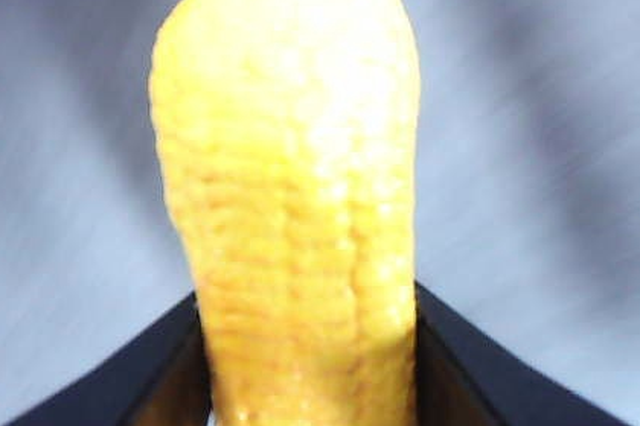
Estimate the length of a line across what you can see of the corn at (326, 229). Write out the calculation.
True size ≈ 3.6 cm
Edge pixels: (180, 235), (411, 226)
Size in pixels = sqrt((411 - 180)^2 + (235 - 226)^2) = 231 px
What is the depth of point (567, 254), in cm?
31.0
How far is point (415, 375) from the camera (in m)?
0.12
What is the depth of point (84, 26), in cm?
24.3
